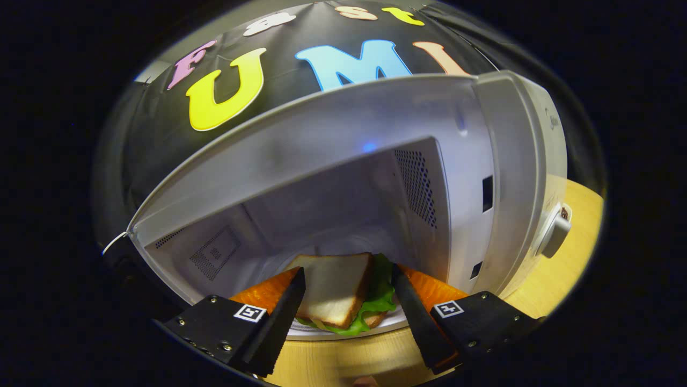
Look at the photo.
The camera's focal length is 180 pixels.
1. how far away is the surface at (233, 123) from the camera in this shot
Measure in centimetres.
36.0 centimetres
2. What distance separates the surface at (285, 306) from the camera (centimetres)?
8.1 centimetres
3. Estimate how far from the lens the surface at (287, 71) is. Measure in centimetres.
35.0 centimetres
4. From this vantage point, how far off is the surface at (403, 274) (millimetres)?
119 millimetres
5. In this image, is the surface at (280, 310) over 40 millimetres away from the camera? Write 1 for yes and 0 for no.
1
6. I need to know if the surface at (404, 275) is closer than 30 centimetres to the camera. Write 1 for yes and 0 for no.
1
